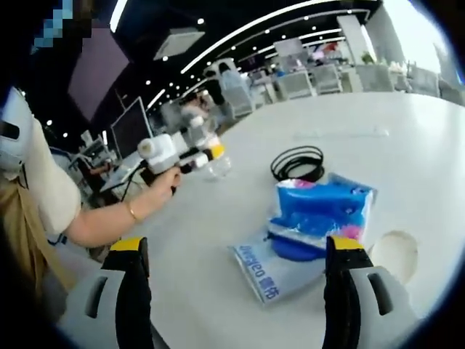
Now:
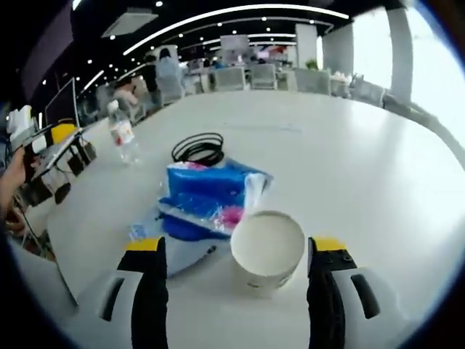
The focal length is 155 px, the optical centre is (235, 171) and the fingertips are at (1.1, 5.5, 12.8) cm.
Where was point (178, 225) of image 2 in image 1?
[289, 246]
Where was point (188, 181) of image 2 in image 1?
[302, 201]
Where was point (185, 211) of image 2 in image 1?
[301, 232]
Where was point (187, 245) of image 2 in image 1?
[300, 266]
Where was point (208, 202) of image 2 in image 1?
[325, 222]
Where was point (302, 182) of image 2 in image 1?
[400, 194]
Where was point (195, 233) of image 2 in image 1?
[309, 254]
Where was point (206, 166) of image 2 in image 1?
[312, 182]
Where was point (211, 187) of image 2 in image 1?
[327, 206]
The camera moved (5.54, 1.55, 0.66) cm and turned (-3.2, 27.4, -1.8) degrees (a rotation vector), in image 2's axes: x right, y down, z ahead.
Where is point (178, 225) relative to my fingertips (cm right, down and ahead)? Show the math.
Same point in image 1: (289, 246)
Lens distortion: too large to triangulate
Depth ≈ 18.5 cm
Right of the camera ≈ -7.5 cm
Down from the camera ≈ 7.1 cm
From the fingertips = (right, down, depth) - fingertips = (-7.5, 7.1, 18.5) - (1.1, 5.5, 12.8) = (-8.6, 1.6, 5.7) cm
Between the fingers? no
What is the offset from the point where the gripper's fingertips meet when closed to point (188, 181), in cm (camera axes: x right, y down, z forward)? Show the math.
Same point in image 1: (302, 201)
Lens distortion: too large to triangulate
Depth ≈ 20.1 cm
Right of the camera ≈ -6.3 cm
Down from the camera ≈ 1.3 cm
From the fingertips = (right, down, depth) - fingertips = (-6.3, 1.3, 20.1) - (1.1, 5.5, 12.8) = (-7.4, -4.2, 7.3) cm
Between the fingers? no
